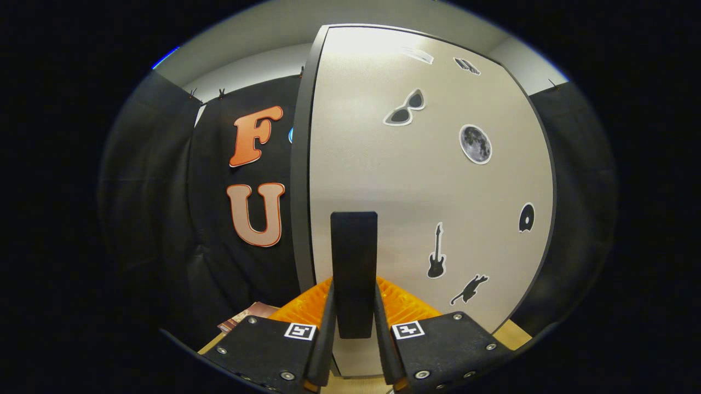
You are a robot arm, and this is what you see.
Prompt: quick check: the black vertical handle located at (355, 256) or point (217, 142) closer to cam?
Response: The black vertical handle located at (355, 256) is closer.

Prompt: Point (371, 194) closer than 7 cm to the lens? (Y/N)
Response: N

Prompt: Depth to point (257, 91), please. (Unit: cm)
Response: That's 65.3 cm.

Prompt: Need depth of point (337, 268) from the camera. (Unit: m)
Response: 0.115 m from the camera.

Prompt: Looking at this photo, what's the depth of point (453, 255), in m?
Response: 0.153 m, roughly.

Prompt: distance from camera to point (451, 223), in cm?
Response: 15.0 cm from the camera.

